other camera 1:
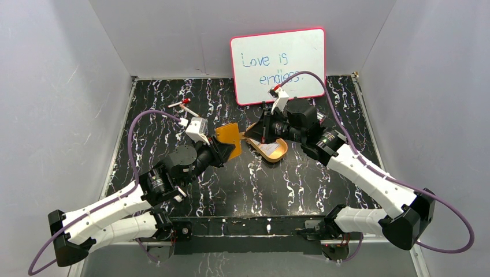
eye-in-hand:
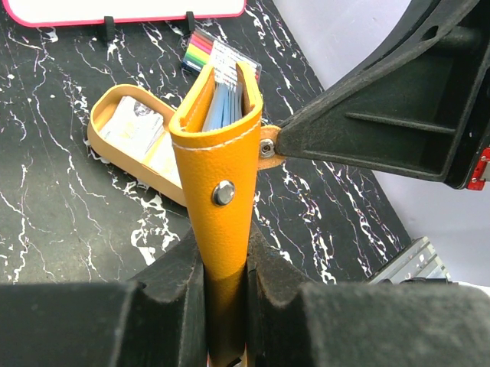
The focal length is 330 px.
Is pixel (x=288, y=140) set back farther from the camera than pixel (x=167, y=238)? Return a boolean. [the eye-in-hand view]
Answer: false
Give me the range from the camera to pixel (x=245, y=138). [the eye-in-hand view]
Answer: I'd say 76 millimetres.
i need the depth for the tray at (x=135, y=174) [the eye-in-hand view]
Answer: Approximately 406 millimetres.
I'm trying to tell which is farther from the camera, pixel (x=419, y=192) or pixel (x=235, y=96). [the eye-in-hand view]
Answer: Looks like pixel (x=419, y=192).
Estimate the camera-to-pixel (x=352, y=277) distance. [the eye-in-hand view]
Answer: Its depth is about 561 millimetres.
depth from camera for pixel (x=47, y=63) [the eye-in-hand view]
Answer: Close to 418 millimetres.
